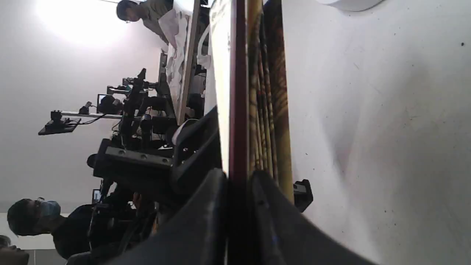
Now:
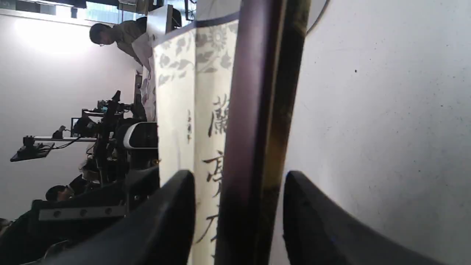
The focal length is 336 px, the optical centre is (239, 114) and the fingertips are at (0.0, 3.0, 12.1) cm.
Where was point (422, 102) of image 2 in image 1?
out of view
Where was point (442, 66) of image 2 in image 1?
out of view
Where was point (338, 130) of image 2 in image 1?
[428, 119]
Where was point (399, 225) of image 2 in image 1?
out of view
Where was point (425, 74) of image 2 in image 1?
out of view
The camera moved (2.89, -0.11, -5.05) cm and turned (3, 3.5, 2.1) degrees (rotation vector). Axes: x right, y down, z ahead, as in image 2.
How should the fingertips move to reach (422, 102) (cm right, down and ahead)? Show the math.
In image 1: out of view, so can't triangulate
Depth ~ 20.5 cm
Right of the camera ~ 11.0 cm
Down from the camera ~ -0.8 cm
Offset = (right, down, depth) - fingertips = (11.0, -0.8, 20.5) - (0.0, 3.0, 12.1) = (11.0, -3.8, 8.4) cm
Between the fingers? no
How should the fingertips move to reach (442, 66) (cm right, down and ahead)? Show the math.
In image 1: out of view, so can't triangulate
Depth ~ 19.4 cm
Right of the camera = (x - centre x) * depth / focal length = (442 - 239) * 19.4 / 336 = 11.7 cm
Down from the camera = (y - centre y) * depth / focal length = (66 - 114) * 19.4 / 336 = -2.8 cm
Offset = (right, down, depth) - fingertips = (11.7, -2.8, 19.4) - (0.0, 3.0, 12.1) = (11.7, -5.8, 7.3) cm
Between the fingers? no
